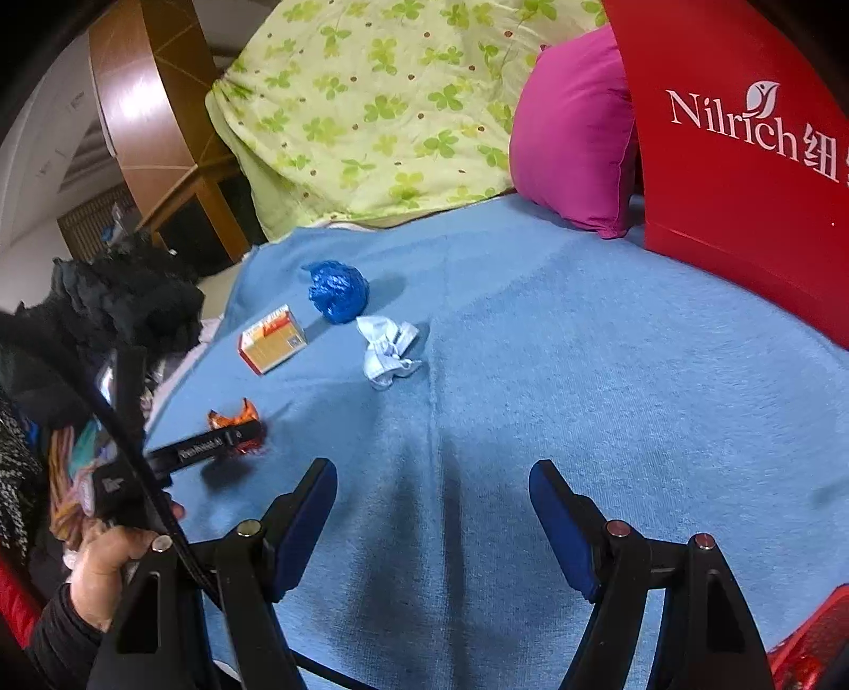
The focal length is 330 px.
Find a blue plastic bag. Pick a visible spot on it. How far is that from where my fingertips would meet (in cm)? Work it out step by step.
Where the fingertips would meet: at (432, 464), depth ≈ 12.9 cm
Blue plastic bag: at (340, 288), depth ≈ 35.6 cm
Ahead = object depth − fingertip depth = 35.6 − 12.9 = 22.7 cm
Right of the fingertips ≈ -10.3 cm
Down from the fingertips ≈ -13.5 cm
Distance = √(ahead² + right² + down²) = √(22.7² + (-10.3)² + (-13.5)²) = 28.3 cm
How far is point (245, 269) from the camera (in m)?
0.657
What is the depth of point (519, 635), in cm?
11.1
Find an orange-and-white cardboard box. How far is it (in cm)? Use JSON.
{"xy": [266, 343], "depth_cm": 36.4}
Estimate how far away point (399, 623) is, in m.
0.129
